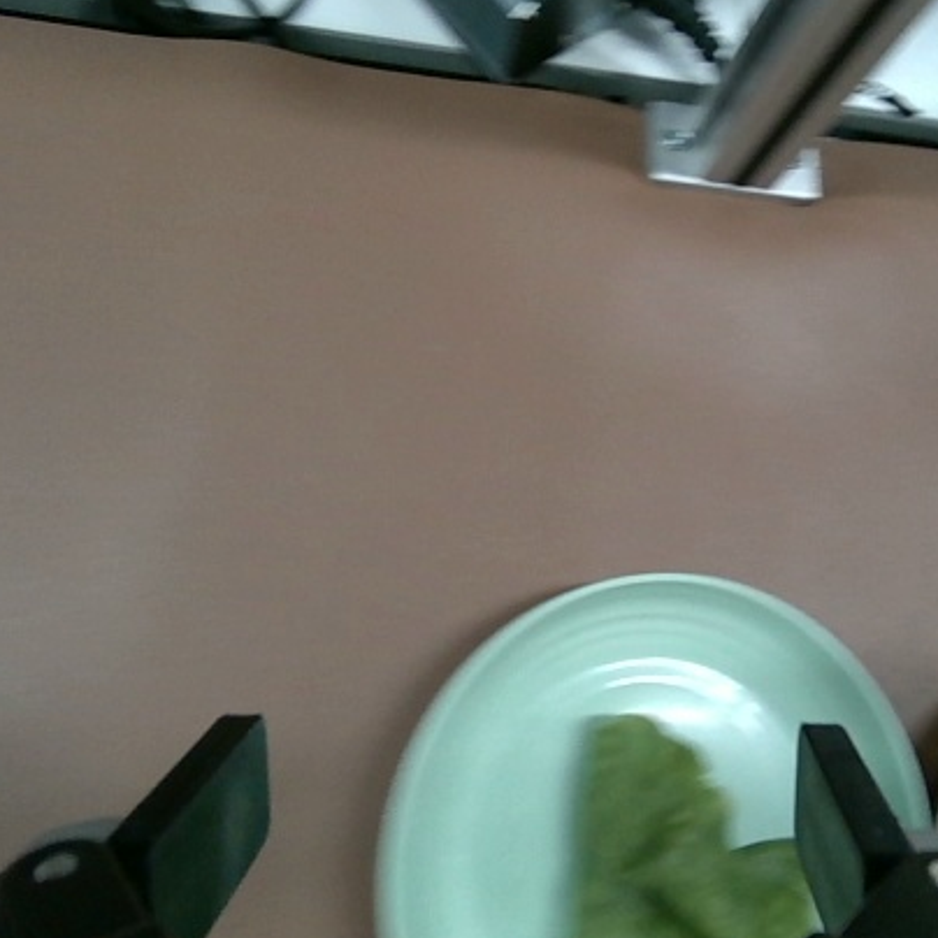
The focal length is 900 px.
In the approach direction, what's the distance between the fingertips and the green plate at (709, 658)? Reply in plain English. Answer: Roughly 17.8 cm ahead of the tips.
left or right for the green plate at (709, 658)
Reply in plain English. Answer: Confirmed: right.
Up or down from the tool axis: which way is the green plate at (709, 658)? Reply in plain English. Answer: It's down.
